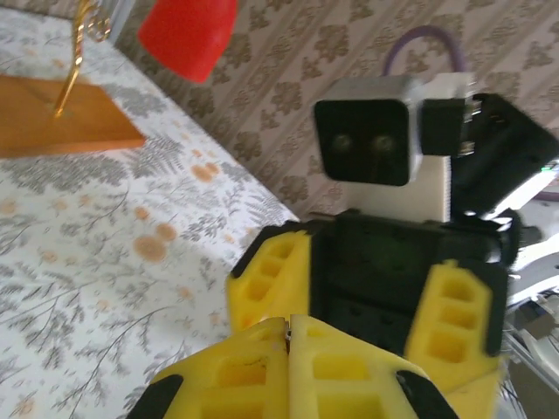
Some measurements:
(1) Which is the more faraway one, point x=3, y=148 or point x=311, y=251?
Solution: The farther one is point x=3, y=148.
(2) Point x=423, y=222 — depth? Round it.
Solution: The camera is 0.17 m from point x=423, y=222.
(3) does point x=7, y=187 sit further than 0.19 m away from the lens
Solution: Yes
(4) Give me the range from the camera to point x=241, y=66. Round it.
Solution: Estimated at 0.70 m.
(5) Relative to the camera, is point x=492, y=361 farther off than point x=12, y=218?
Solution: No
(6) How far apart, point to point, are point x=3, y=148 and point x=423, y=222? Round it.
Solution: Around 0.40 m, point to point.
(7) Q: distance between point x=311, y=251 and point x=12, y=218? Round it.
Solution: Around 0.31 m, point to point.
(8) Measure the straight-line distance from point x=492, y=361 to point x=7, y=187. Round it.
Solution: Estimated: 0.42 m.
